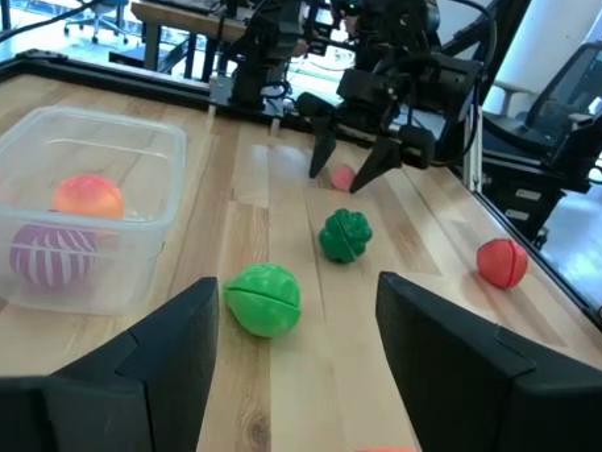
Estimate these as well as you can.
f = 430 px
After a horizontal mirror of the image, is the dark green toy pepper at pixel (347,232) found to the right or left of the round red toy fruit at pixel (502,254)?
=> right
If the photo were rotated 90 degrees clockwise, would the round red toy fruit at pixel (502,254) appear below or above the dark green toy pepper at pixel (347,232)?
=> below
